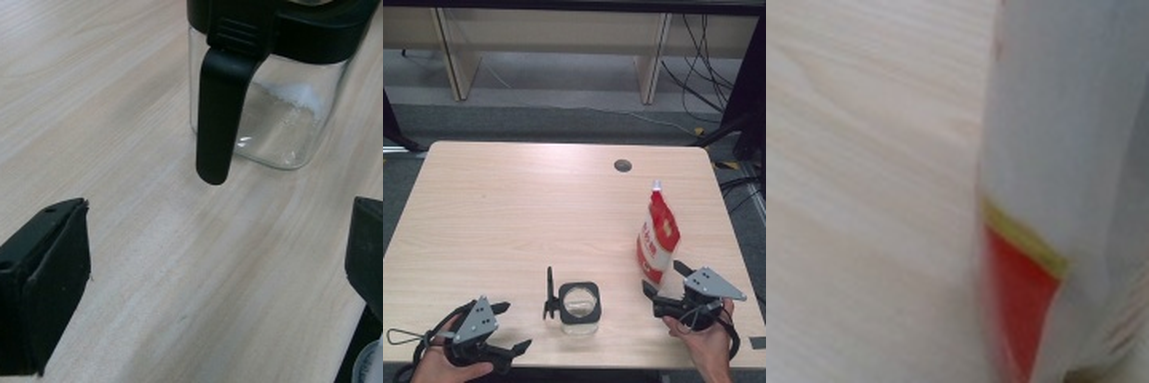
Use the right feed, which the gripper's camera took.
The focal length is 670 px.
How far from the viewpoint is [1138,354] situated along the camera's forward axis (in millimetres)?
181

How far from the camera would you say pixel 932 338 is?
18.0 centimetres

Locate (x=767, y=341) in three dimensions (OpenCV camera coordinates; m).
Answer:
(-0.050, 0.039, 0.175)

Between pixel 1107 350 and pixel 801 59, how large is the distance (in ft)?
0.56

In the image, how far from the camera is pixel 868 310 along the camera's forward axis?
0.606 ft

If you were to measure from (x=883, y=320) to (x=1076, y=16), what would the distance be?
11.0cm

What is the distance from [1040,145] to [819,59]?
0.17 metres

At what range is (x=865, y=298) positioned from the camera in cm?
18.7

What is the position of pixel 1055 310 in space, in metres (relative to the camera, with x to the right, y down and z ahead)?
(0.019, 0.023, 0.136)

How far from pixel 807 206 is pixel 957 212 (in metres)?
0.05

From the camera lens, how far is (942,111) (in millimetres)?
249

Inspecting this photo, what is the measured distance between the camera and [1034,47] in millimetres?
108

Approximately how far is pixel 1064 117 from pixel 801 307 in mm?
105

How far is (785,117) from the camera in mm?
243

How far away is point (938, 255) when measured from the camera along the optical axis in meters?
0.20

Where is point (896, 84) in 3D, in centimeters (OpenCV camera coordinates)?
(-2.5, -4.3, 26.0)

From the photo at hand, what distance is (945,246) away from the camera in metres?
0.20
